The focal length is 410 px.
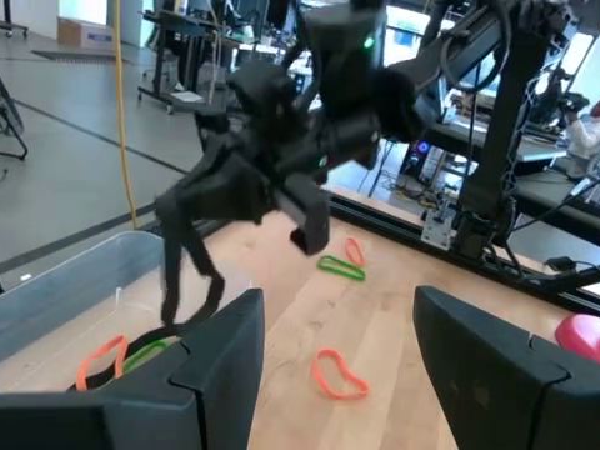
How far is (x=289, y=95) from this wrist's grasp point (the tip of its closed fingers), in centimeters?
21.5

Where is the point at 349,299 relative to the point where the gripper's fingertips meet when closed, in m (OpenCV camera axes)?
(0.054, 0.077, 0.416)

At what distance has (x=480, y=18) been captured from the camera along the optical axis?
432 mm

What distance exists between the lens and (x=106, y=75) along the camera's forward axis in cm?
456.3

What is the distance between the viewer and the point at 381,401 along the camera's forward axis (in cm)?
38.5

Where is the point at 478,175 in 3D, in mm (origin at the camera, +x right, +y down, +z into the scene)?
(285, -79, 647)

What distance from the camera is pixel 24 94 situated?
3.366m

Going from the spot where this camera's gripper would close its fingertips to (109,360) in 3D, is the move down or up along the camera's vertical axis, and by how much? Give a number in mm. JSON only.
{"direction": "down", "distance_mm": 95}

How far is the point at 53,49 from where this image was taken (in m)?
4.867

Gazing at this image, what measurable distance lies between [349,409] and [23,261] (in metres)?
1.694

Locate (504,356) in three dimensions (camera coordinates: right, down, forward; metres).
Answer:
(0.034, 0.022, 0.067)

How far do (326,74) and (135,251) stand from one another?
0.800 ft

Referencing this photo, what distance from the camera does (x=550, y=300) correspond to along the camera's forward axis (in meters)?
0.658

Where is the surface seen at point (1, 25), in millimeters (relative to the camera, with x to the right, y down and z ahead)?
(-3716, -2484, 5004)

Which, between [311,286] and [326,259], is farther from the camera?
[326,259]

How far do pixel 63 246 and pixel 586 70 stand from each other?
506.2 cm

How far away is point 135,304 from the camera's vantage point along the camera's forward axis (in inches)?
16.12

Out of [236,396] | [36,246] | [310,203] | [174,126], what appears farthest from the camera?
[174,126]

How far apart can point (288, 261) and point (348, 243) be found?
13.9 centimetres

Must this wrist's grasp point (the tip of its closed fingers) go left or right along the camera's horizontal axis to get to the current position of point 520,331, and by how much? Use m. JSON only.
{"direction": "right", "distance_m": 0.032}

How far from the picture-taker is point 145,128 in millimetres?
3361

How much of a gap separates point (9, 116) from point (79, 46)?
10.244 feet

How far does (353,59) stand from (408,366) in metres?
0.317

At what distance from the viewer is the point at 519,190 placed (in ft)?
3.550

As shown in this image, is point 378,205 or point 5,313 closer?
point 5,313

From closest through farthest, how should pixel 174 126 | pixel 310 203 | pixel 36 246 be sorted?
pixel 310 203 < pixel 36 246 < pixel 174 126

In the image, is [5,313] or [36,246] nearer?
[5,313]
